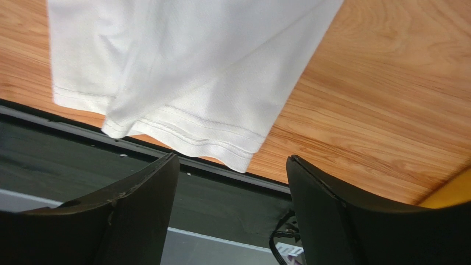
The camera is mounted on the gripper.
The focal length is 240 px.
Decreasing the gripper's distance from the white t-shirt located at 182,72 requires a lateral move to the left.
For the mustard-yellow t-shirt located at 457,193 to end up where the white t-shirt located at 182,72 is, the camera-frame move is 10.5 inches left, 4.3 inches up and 2.0 inches back.
